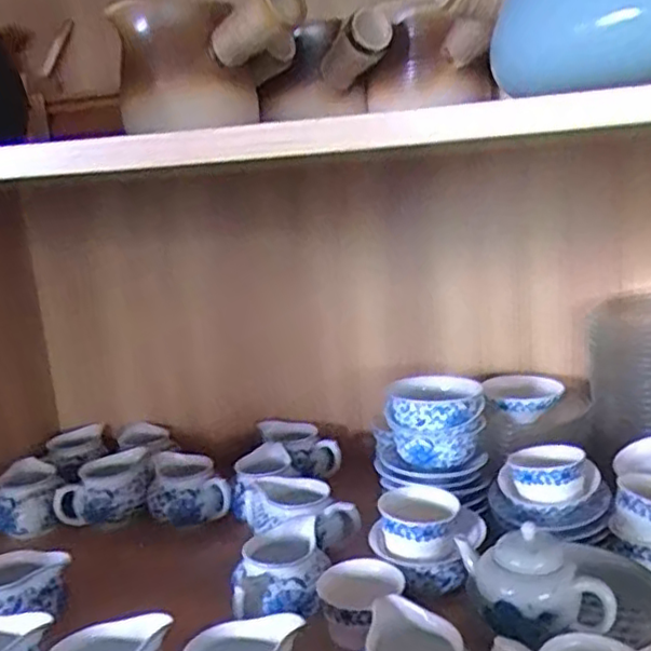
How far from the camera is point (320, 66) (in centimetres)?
65.1

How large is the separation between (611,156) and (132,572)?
2.033ft

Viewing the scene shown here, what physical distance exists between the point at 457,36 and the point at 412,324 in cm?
38.2

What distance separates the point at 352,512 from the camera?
0.622 m

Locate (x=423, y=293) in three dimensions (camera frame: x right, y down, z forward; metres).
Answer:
(0.121, -0.040, 0.854)

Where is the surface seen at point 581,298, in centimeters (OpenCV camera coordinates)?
(28.6, -3.0, 77.3)

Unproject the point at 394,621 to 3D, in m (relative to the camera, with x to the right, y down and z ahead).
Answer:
(0.045, 0.191, 0.447)

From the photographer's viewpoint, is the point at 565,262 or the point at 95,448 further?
the point at 95,448

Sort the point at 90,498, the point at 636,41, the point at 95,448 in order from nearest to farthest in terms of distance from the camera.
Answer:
the point at 636,41 < the point at 90,498 < the point at 95,448

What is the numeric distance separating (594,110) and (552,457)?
404 millimetres

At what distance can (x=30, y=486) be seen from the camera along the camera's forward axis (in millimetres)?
718

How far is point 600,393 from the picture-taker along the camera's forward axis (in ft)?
2.310

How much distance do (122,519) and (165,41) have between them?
1.534 ft

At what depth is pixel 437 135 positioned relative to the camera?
0.293 metres

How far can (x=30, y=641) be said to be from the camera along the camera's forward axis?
467 millimetres

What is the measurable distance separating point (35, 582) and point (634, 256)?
25.70 inches

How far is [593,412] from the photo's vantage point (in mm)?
699

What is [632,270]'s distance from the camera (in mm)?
754

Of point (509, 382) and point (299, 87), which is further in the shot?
point (509, 382)

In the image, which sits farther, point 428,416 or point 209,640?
point 428,416

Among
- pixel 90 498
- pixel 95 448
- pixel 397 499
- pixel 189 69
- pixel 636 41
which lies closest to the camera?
pixel 636 41

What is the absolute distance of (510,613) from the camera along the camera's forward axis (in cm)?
46.7

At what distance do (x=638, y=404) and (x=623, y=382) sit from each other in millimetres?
25
